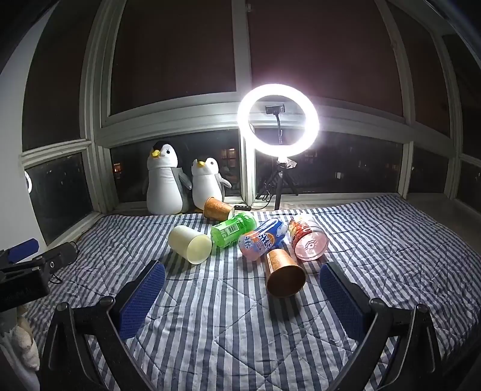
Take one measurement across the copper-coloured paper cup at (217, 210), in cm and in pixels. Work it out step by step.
Real size ~ 6.1 cm
Endpoints: (214, 219), (222, 202)
Size in pixels = sqrt((222 - 214)**2 + (219 - 202)**2) = 19 px
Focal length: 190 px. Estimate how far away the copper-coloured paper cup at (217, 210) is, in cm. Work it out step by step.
Distance = focal length * real size / size in pixels = 190 * 6.1 / 19 = 61.0 cm
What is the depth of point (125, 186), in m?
0.81
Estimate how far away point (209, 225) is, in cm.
60.5
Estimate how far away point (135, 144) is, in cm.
73.0
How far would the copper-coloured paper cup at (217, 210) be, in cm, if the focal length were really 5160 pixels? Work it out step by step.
Distance = focal length * real size / size in pixels = 5160 * 6.1 / 19 = 1656.6 cm
